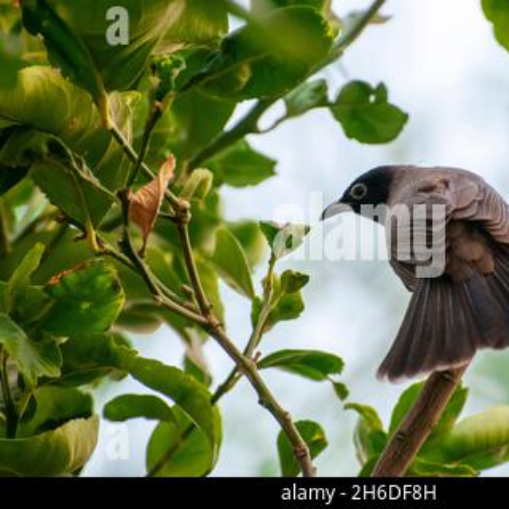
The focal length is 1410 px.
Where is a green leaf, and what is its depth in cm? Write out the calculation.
Pixel: (147, 377)
Endpoints: (72, 337), (216, 414)
Size in the image = sqrt((216 - 72)^2 + (414 - 337)^2) = 163 px
True size: about 6.9 cm
Depth = focal length * true size / size in the image = 1410 * 6.9 / 163 = 59.7 cm
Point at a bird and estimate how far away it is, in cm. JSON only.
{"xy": [468, 270], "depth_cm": 83.2}
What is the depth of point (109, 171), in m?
0.58
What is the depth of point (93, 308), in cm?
56.5
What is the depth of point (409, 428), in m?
0.59
